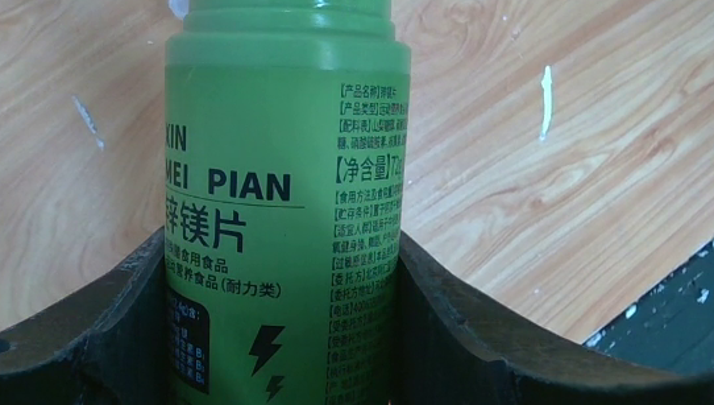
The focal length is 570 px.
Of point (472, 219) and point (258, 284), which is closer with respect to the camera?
point (258, 284)

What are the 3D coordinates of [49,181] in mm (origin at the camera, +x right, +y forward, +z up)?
(-116, 201, 8)

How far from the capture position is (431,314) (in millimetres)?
100

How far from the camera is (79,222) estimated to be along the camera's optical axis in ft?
0.680

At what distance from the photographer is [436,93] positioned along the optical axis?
0.248 meters

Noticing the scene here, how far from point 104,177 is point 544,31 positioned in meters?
0.198

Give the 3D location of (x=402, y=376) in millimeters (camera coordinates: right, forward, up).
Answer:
(9, 120, -35)

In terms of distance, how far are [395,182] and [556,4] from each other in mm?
190

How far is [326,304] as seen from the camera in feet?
0.335

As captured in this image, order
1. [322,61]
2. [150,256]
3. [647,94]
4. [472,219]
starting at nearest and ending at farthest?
1. [322,61]
2. [150,256]
3. [472,219]
4. [647,94]

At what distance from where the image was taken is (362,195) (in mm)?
102

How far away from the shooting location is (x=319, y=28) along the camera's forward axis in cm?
9.4

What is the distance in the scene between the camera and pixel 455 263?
263 mm

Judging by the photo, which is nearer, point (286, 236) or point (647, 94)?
point (286, 236)

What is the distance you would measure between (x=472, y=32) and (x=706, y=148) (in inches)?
5.50

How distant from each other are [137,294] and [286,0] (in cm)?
5.6

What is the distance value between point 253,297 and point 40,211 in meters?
0.145

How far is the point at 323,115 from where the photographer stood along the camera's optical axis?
0.095m

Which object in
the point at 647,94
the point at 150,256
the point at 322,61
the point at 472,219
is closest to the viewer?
the point at 322,61

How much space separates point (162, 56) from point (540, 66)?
0.164 meters

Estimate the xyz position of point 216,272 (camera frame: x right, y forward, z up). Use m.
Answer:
(-0.025, 0.100, -0.012)

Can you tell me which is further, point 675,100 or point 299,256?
point 675,100

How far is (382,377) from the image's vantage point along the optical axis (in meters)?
0.118
